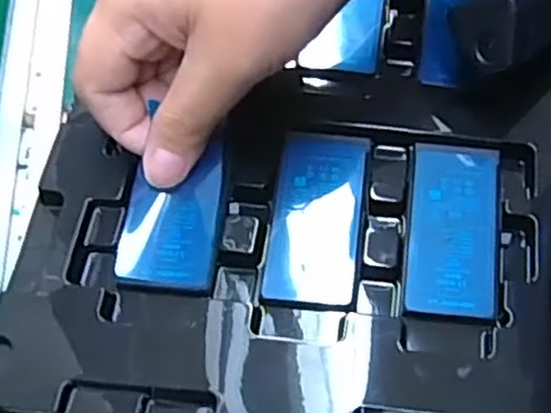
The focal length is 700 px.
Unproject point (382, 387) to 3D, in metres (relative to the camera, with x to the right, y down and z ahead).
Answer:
(0.038, 0.064, 0.243)

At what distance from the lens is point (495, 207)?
27.8cm

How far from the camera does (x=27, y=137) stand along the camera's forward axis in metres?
0.511

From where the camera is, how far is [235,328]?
260mm

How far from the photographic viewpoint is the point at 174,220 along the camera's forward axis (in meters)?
0.286

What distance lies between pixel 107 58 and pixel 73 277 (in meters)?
0.082

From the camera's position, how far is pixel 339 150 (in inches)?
11.86

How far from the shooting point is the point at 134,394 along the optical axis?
0.842ft

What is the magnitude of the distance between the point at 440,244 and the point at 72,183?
0.148 meters

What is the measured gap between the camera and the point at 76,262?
28.1 cm

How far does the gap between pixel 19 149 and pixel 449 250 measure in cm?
33.7

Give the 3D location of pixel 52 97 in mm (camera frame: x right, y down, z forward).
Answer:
(-152, -75, 530)

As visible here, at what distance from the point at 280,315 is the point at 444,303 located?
6.3 cm

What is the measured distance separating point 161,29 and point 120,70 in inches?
0.84

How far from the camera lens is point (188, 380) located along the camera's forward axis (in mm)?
250

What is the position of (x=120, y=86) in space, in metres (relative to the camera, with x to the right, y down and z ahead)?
(-0.055, -0.043, 0.271)

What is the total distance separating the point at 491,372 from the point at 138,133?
16.1cm

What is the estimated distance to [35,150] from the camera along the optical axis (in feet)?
1.653
